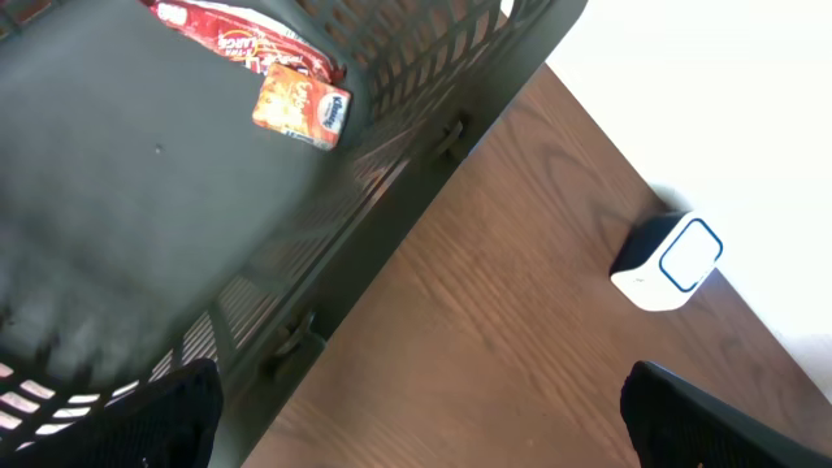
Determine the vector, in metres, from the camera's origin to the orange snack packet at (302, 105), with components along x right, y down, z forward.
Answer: (-0.101, -0.111, 0.364)
